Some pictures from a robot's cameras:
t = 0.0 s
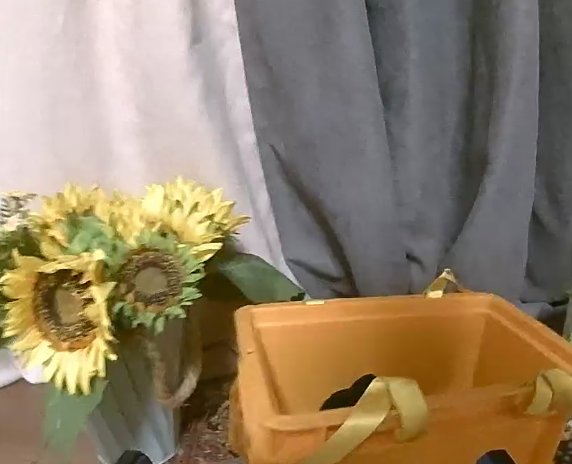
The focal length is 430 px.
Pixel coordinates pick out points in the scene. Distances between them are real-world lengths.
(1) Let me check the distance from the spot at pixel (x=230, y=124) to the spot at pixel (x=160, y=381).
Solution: About 311 millimeters.
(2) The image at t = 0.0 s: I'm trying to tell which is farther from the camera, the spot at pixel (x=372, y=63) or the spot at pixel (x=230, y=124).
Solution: The spot at pixel (x=230, y=124).
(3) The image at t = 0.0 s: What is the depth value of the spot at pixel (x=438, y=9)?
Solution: Its depth is about 440 millimeters.
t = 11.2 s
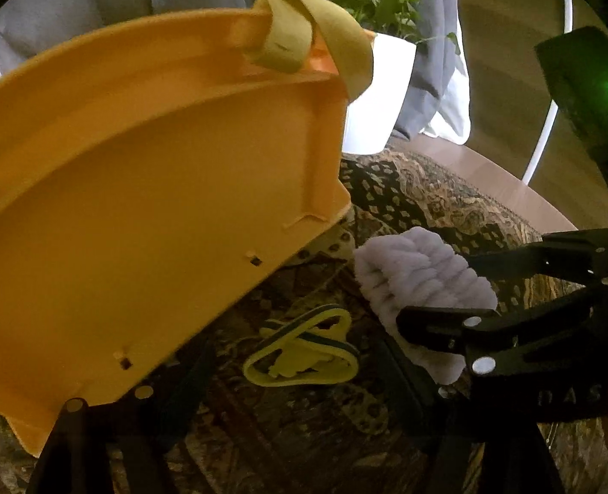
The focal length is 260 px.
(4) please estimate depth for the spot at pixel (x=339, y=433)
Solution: 100 millimeters.
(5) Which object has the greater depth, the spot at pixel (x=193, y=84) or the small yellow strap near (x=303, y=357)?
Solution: Looks like the small yellow strap near (x=303, y=357).
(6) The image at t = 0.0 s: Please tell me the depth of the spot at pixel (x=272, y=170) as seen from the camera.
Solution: Roughly 552 millimeters.
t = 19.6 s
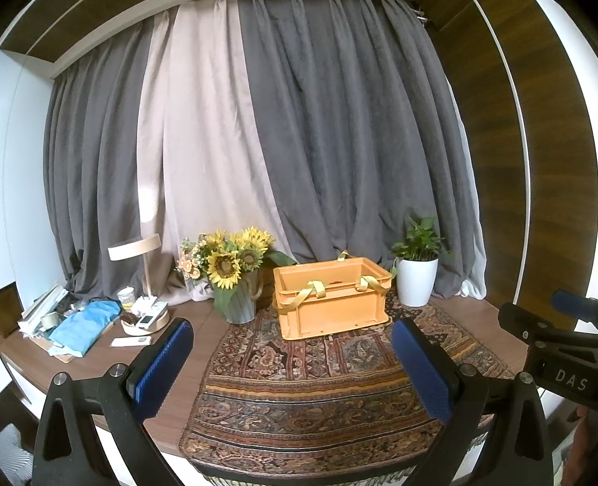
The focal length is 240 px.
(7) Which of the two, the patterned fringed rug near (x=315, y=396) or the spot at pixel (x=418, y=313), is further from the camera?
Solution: That would be the spot at pixel (x=418, y=313).
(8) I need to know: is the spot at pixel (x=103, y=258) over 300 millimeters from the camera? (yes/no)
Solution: Yes.
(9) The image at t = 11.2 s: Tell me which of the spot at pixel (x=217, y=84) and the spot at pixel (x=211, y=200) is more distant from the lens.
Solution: I think the spot at pixel (x=211, y=200).
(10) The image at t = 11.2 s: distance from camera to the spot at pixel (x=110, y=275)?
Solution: 82 millimeters or so.
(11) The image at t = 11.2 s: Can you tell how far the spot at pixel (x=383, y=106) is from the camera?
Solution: It's roughly 268 millimeters from the lens.
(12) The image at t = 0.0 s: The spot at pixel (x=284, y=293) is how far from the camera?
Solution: Estimated at 442 millimeters.
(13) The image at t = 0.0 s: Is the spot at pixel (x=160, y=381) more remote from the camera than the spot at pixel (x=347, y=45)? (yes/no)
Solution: No.
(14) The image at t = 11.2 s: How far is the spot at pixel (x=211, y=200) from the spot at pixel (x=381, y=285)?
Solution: About 96 millimeters, straight-line.
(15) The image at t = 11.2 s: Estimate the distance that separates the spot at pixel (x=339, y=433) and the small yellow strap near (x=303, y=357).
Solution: Looks like 42 millimeters.
